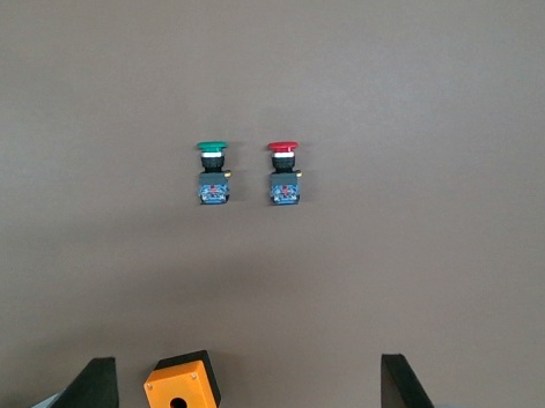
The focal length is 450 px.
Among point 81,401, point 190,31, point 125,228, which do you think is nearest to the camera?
point 81,401

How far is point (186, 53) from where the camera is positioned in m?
0.568

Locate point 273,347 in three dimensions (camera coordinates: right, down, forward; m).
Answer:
(0.002, 0.198, 0.617)

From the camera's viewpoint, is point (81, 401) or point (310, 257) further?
point (310, 257)

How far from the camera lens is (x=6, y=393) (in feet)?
2.121

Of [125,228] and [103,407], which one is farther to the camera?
[125,228]

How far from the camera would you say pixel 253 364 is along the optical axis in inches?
24.48

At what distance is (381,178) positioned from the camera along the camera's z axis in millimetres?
577

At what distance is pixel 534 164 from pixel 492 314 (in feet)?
0.675

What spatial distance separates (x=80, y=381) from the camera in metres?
0.134

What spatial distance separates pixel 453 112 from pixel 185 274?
408 millimetres

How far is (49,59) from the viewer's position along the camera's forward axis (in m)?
0.579

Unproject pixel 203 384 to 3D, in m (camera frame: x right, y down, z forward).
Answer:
(-0.088, 0.230, 0.571)

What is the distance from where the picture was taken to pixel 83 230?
0.608 metres

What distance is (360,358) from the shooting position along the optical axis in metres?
0.613

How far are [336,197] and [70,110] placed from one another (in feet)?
1.202

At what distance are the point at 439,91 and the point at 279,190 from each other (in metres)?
0.236

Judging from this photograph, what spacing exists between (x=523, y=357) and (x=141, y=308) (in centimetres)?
52.6

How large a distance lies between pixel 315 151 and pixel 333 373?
1.006 ft

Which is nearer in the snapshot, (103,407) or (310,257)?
(103,407)

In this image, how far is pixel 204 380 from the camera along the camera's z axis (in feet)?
1.896

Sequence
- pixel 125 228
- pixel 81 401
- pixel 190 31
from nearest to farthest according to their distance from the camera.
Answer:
pixel 81 401 < pixel 190 31 < pixel 125 228

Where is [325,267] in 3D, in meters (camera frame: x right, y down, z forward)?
(0.071, 0.085, 0.597)
